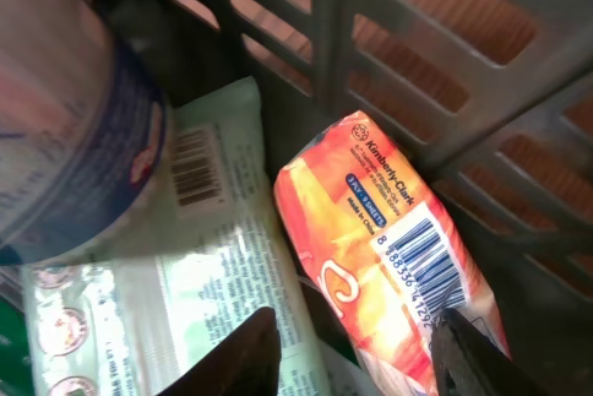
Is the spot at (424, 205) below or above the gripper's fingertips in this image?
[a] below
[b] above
b
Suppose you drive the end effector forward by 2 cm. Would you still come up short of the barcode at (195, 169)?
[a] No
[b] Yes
b
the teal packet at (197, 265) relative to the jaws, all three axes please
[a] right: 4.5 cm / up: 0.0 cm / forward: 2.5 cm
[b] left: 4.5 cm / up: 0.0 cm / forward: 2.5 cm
b
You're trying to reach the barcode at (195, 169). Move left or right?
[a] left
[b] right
a
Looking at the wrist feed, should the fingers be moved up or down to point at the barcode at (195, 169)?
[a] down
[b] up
b
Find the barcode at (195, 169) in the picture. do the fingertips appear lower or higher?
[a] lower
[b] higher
a
